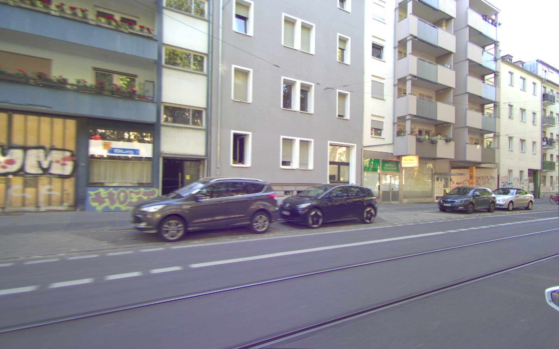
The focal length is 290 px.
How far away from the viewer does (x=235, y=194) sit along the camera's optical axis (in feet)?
28.5

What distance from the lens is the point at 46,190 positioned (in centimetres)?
1141

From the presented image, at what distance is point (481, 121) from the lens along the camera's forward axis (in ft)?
84.9

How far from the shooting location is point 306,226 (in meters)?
10.2

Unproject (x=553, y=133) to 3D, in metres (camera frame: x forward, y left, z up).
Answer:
(39.08, -37.10, 5.62)

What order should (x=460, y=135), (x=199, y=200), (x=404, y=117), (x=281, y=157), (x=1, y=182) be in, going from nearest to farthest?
(x=199, y=200) → (x=1, y=182) → (x=281, y=157) → (x=404, y=117) → (x=460, y=135)

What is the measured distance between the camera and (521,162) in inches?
1305

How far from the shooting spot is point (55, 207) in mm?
11525

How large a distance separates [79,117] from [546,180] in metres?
50.1

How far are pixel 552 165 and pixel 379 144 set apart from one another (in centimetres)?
3393

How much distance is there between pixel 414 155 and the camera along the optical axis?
21217 mm

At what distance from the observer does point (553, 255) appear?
606cm

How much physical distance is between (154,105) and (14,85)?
478 cm

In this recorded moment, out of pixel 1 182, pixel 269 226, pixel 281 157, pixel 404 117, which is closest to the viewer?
pixel 269 226

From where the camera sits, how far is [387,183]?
21.7 m

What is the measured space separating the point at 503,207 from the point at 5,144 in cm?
2605

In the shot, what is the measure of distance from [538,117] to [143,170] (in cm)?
4458

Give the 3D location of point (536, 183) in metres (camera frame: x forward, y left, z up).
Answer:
(35.46, -31.48, -0.76)

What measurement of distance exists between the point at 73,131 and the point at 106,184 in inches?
96.2

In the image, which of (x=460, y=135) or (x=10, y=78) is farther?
(x=460, y=135)

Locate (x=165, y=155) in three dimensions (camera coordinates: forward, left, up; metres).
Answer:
(13.64, 5.51, 0.99)

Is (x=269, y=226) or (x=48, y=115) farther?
(x=48, y=115)

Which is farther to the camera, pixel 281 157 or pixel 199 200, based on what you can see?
pixel 281 157
